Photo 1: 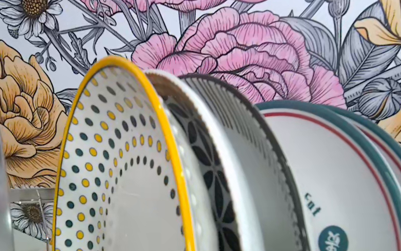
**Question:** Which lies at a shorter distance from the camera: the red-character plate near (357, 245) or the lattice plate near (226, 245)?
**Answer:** lattice plate

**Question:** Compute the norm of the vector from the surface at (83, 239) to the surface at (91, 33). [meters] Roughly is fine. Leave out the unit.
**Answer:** 0.36

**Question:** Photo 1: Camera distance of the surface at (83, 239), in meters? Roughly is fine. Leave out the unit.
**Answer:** 0.24

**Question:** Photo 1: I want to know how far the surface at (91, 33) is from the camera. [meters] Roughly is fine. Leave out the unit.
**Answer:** 0.53

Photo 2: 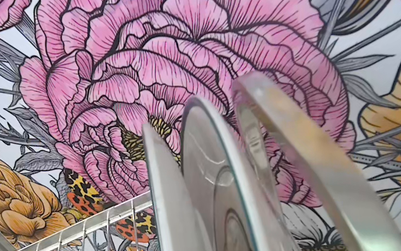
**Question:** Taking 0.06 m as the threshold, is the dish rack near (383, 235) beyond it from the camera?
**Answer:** yes

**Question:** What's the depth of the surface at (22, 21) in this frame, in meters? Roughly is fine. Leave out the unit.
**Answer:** 0.34

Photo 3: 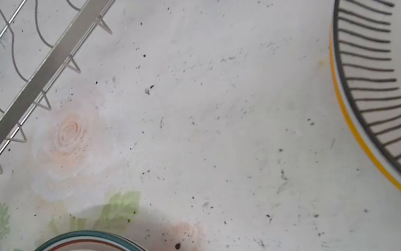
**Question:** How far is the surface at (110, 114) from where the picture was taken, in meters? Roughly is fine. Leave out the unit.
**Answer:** 0.29

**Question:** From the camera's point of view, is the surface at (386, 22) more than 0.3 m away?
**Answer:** no

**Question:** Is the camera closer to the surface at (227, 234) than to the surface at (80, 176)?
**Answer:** yes

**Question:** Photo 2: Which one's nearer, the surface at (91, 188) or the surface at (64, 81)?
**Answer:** surface at (64, 81)

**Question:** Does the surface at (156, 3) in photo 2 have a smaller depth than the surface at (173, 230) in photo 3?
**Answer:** no

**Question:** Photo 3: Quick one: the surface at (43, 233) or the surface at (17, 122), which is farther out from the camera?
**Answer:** surface at (43, 233)

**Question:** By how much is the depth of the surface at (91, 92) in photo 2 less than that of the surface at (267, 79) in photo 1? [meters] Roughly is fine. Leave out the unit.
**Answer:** 0.15

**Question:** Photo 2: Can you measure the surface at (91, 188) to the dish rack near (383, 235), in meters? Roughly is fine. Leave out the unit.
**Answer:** 0.41

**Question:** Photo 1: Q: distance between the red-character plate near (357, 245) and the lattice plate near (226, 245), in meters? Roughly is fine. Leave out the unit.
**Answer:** 0.11

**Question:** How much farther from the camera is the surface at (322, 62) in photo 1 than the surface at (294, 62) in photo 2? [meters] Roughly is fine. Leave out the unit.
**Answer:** 0.21

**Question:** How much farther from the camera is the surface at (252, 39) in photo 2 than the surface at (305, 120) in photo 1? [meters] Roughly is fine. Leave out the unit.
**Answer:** 0.06

